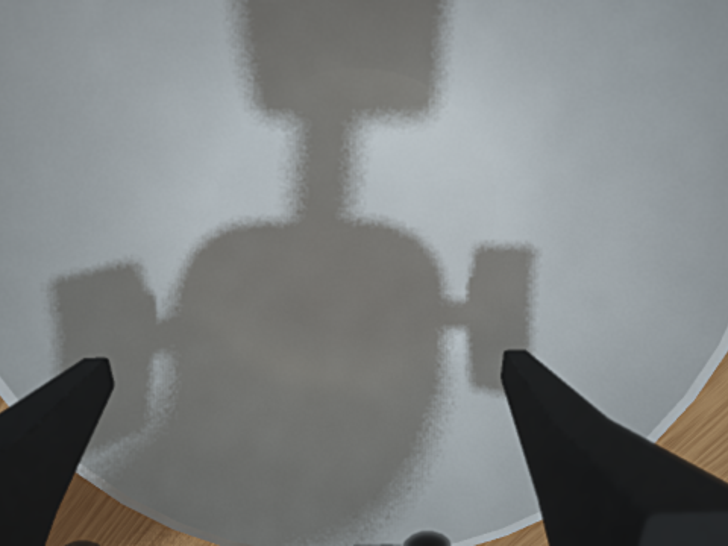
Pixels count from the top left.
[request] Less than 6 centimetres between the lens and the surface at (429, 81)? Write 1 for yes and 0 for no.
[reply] 0
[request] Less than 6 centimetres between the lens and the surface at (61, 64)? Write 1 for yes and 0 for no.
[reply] 0
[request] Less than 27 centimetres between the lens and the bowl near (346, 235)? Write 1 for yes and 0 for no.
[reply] 1
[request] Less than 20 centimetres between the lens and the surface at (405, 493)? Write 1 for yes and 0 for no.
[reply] 1
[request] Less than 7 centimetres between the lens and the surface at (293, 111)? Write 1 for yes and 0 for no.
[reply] 0
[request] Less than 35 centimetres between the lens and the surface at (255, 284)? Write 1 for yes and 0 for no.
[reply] 1
